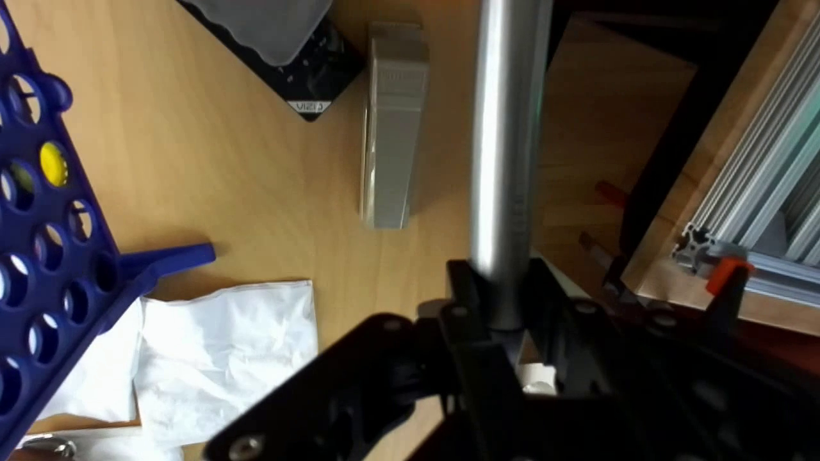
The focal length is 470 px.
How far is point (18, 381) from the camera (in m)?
0.22
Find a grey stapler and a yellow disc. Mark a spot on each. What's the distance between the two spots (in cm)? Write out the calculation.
Grey stapler: at (395, 135), depth: about 28.8 cm
Yellow disc: at (54, 164), depth: about 26.4 cm
Difference in the image plane: about 19.1 cm
Depth difference = 28.8 - 26.4 = 2.4 cm
Total distance = sqrt(difference in the image plane^2 + depth difference^2) = sqrt(19.1^2 + 2.4^2) = 19.3 cm
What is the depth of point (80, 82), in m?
0.30
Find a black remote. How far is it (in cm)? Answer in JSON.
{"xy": [320, 73], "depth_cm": 28.4}
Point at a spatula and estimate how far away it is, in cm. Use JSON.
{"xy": [510, 141], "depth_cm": 13.5}
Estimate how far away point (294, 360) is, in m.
0.42
